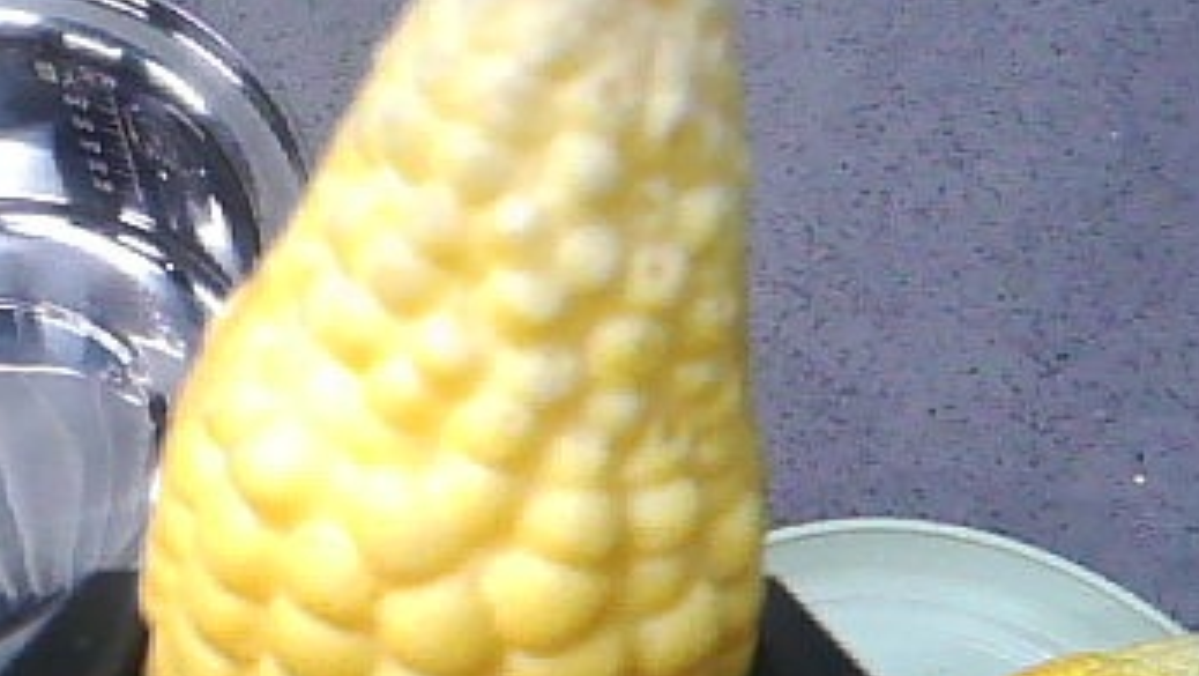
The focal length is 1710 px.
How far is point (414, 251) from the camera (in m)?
0.092
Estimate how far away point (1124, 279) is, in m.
0.560
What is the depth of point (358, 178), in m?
0.095
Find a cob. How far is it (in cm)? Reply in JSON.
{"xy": [452, 584], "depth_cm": 9.2}
